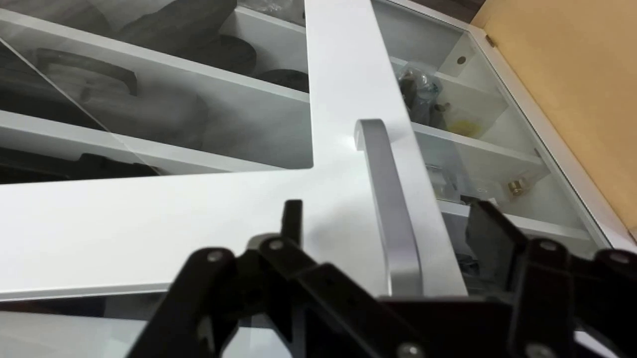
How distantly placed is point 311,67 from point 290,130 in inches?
17.94

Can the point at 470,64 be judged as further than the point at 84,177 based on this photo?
Yes

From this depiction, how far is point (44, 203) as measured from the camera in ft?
0.579

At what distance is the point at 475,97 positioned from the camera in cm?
99.3

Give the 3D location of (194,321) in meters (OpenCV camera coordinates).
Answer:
(-0.029, 0.033, 0.085)

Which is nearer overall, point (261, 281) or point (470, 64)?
point (261, 281)

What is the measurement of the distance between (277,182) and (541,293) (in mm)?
128

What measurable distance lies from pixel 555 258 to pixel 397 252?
5.0 cm

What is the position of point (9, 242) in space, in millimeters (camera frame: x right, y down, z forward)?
(-140, 28, 165)

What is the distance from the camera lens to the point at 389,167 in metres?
0.167

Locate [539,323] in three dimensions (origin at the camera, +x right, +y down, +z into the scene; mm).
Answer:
(46, 30, 77)

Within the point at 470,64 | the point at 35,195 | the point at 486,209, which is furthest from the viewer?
the point at 470,64

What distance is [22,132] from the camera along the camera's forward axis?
0.431m

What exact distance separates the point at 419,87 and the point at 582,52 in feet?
1.227

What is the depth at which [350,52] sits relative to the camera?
0.275 meters

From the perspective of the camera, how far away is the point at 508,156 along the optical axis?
2.688ft

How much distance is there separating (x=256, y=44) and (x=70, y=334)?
0.700m

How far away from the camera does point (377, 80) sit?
9.87 inches

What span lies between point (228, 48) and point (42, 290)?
2.314 ft

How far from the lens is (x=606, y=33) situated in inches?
31.83

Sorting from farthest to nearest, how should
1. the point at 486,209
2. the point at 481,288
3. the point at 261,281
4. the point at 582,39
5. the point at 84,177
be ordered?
the point at 582,39 → the point at 481,288 → the point at 84,177 → the point at 486,209 → the point at 261,281

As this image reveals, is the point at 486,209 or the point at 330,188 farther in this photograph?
the point at 330,188

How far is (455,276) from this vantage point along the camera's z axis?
0.511 ft
